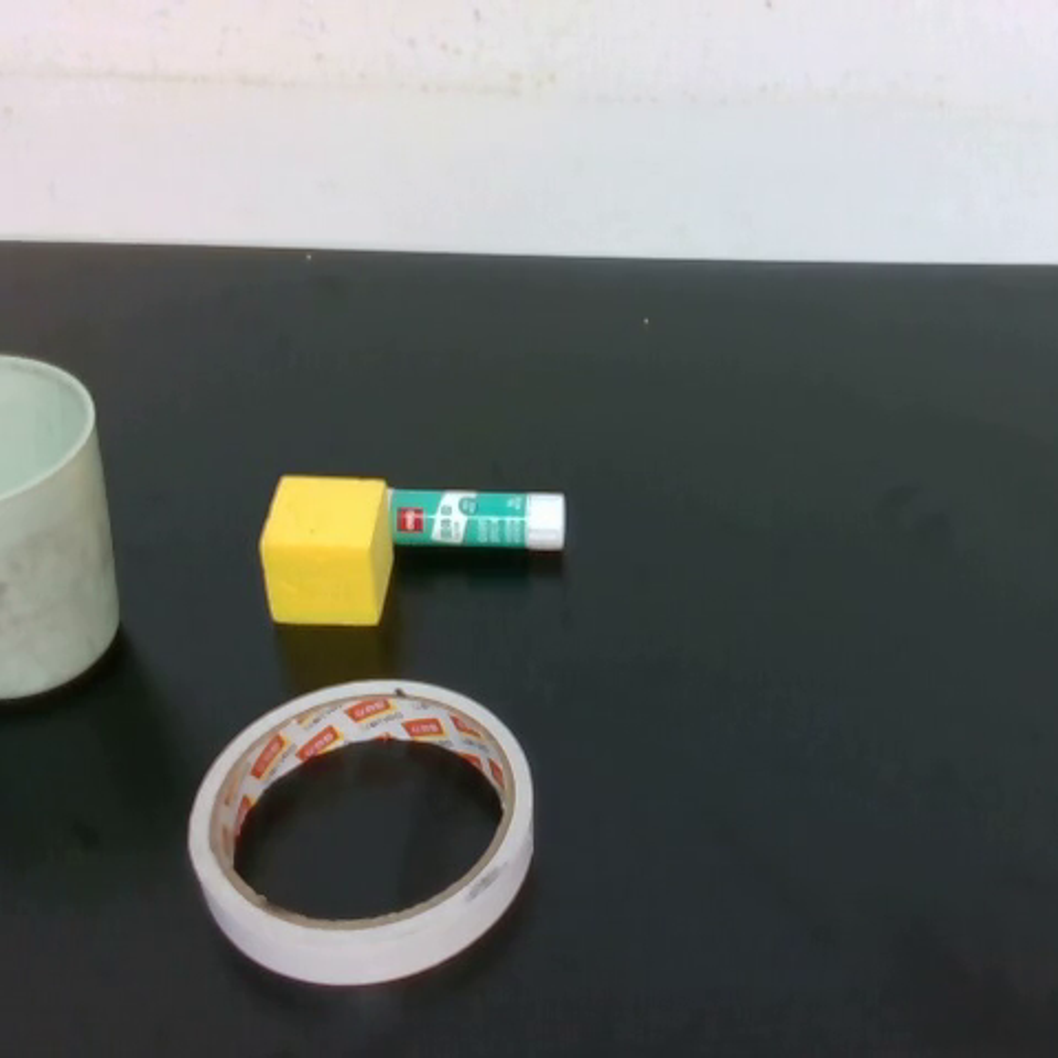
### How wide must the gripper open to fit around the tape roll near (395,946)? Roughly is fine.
About 9 cm

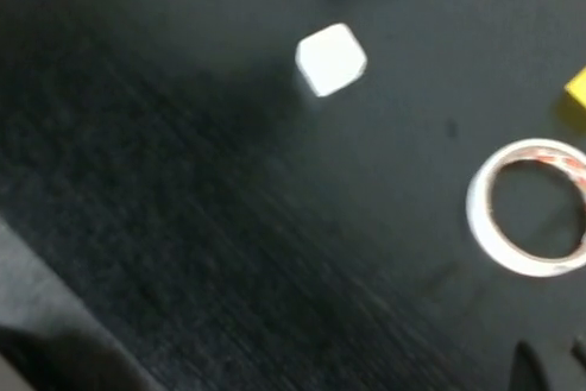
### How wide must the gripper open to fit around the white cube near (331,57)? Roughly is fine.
About 4 cm

